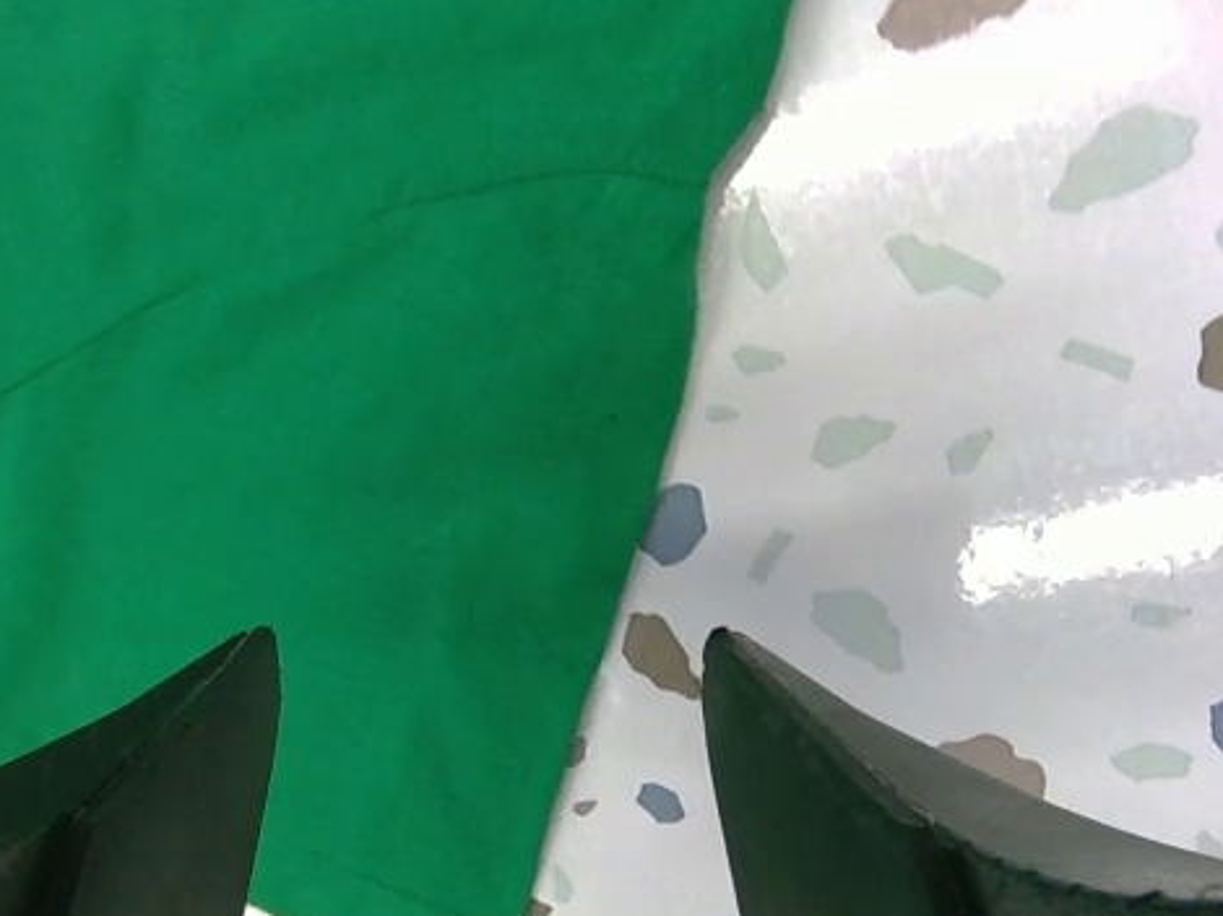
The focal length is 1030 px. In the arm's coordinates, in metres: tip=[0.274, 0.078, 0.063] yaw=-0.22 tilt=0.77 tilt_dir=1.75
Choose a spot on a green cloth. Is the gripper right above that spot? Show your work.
Green cloth: pixel (225, 245)
Going straight down, the gripper lands at: (582, 581)
Offset right in the picture ≈ -0.074 m
Offset up in the picture ≈ 0.064 m
Picture right, in the arm's axes = (cos(yaw), sin(yaw)) = (cos(-0.22), sin(-0.22)) = (0.976, -0.218)
Picture up, in the arm's axes = (-sin(yaw), cos(yaw)) = (0.218, 0.976)
Move = offset right × picture right + offset up × picture up = -0.074 × (0.976, -0.218) + 0.064 × (0.218, 0.976) = (-0.058, 0.079) m
Goal = tip + move = (0.274, 0.078) + (-0.058, 0.079) = (0.216, 0.157) m
Length of the move = √((-0.058)² + 0.079²) = 0.098 m
Lined up (within 0.02 m)? 0.098 ≥ 0.02, so no
